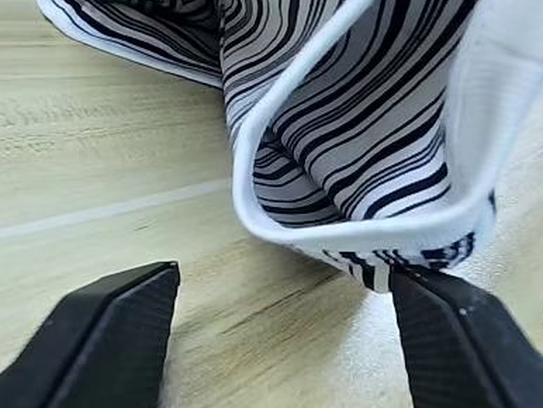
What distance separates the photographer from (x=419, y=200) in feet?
0.312

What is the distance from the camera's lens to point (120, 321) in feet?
0.230

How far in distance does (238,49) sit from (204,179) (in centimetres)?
5.0

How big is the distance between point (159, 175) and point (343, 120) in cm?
6.6

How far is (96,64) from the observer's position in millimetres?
189

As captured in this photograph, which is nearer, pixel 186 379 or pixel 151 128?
pixel 186 379

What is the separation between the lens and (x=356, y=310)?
0.424 feet

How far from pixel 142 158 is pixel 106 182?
0.018 meters

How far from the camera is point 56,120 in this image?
0.505ft

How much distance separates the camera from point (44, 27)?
19.7 cm

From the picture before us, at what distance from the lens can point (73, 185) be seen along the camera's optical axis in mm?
134

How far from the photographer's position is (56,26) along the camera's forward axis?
20.0cm

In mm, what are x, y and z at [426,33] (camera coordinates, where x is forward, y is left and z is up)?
(105, -37, 40)

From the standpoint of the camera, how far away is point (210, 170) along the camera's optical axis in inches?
6.29

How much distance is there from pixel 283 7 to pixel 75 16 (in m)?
0.109

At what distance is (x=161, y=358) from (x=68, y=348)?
0.117ft

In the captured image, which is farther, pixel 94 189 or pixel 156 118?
pixel 156 118

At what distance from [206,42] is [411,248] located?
0.158m

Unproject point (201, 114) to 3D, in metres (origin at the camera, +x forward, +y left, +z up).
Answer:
(0.186, 0.029, 0.037)

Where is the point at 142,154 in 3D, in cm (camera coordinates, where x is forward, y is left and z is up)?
(15.5, 4.5, 1.7)

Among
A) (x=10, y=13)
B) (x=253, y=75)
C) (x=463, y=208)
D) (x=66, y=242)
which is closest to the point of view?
(x=463, y=208)

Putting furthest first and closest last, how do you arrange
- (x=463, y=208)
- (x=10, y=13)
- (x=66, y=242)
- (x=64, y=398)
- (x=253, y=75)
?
(x=10, y=13), (x=253, y=75), (x=66, y=242), (x=463, y=208), (x=64, y=398)

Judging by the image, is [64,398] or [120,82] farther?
[120,82]
